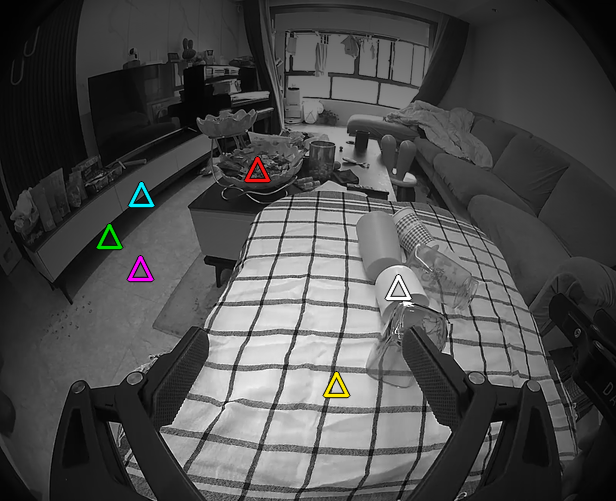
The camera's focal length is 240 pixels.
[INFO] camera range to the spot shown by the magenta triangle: 1054 millimetres
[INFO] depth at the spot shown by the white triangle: 285 millimetres
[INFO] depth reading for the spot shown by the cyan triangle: 1301 millimetres
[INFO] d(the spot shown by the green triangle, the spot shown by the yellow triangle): 1609 millimetres
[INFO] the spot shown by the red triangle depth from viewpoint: 705 millimetres
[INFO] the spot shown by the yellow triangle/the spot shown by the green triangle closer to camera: the spot shown by the yellow triangle
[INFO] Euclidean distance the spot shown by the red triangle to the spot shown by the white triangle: 597 millimetres
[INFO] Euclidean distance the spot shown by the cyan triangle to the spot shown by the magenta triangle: 608 millimetres
